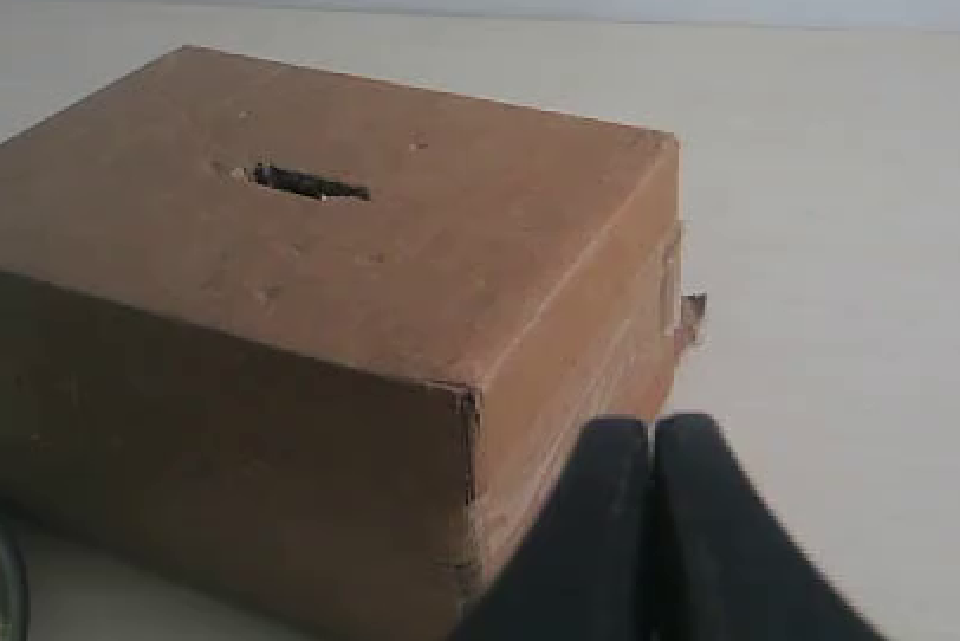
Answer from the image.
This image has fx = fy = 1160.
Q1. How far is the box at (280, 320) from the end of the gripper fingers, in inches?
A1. 7.4 in

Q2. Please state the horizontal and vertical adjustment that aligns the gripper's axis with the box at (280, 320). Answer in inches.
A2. left by 3.4 in, down by 2.3 in

